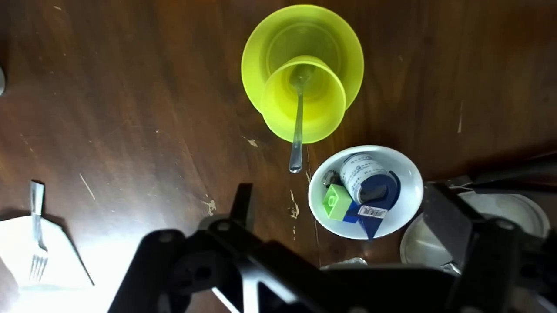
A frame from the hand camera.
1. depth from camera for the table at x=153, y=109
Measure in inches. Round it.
16
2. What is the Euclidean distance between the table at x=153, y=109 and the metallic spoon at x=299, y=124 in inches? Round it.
8
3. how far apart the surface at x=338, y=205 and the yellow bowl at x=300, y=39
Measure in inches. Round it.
8
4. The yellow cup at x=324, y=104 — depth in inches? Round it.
14
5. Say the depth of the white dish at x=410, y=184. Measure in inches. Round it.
15
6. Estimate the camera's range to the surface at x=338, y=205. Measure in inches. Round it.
15
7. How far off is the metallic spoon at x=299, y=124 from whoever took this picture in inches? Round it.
13
